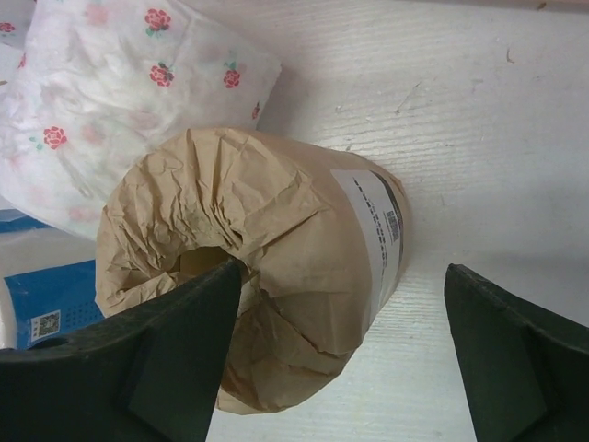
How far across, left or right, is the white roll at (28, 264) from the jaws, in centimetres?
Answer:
17.0 cm left
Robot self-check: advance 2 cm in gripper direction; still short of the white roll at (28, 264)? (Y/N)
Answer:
Y
